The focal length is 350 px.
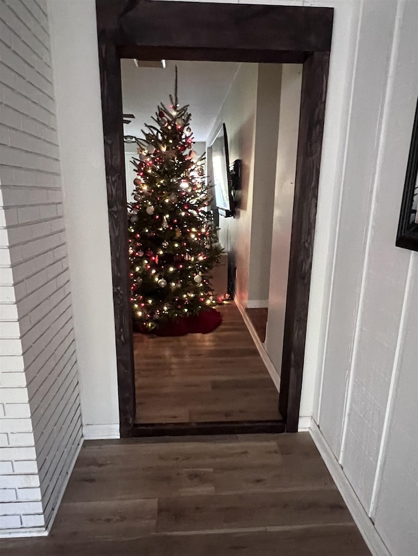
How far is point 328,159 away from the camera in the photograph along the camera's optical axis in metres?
1.61

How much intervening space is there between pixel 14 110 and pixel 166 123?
6.37 feet

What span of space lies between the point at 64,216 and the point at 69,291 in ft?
1.14

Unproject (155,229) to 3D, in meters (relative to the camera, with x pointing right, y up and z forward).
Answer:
(-0.46, 0.41, 3.02)

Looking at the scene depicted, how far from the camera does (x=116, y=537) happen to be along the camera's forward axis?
1.34 m

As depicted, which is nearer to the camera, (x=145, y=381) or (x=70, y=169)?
(x=70, y=169)

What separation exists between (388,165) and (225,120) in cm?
384

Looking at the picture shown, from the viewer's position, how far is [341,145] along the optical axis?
1560 mm

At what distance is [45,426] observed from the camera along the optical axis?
53.5 inches

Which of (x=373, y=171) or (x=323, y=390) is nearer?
(x=373, y=171)

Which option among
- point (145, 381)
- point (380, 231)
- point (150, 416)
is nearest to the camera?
point (380, 231)

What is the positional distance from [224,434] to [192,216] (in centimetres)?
184

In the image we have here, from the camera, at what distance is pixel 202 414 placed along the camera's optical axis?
2012mm

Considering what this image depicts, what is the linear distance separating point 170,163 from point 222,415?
6.56 ft

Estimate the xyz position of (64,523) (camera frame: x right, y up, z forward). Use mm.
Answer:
(-570, -971, 1394)

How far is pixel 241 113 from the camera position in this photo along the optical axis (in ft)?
12.0

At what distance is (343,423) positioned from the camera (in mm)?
1551

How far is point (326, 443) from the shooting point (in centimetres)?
171

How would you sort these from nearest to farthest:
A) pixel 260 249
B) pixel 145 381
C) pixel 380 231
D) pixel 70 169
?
pixel 380 231
pixel 70 169
pixel 145 381
pixel 260 249

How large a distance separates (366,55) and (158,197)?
6.25 ft

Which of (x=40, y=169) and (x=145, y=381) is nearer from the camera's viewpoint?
(x=40, y=169)

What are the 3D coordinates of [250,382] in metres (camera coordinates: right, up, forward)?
(0.28, -0.70, 2.36)

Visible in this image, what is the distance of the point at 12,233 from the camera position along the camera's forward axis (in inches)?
43.8
